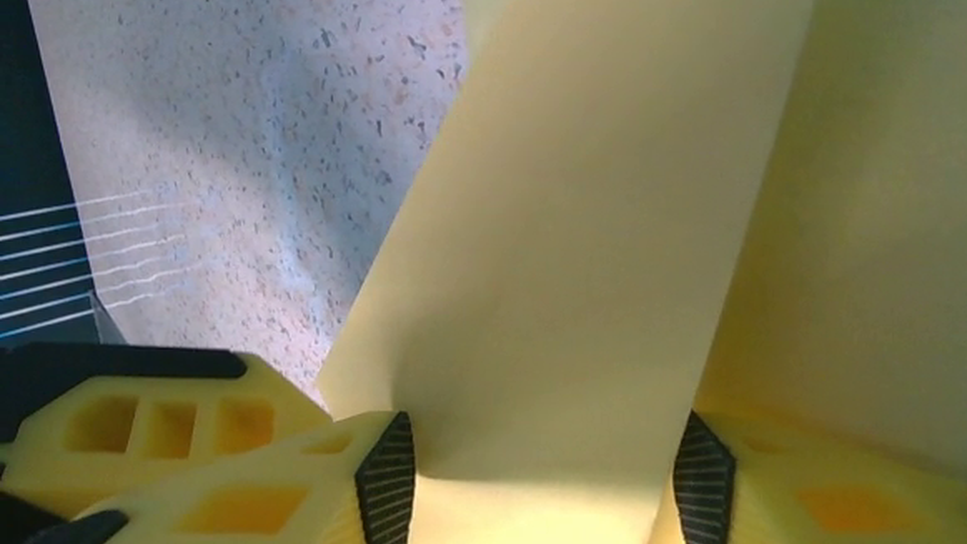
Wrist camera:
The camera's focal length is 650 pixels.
Camera frame vertical offset sign from the gripper's centerline for the pale yellow creased paper sheet @ [538, 306] = up
sideways alignment to the pale yellow creased paper sheet @ [538, 306] = 0.1 centimeters to the left
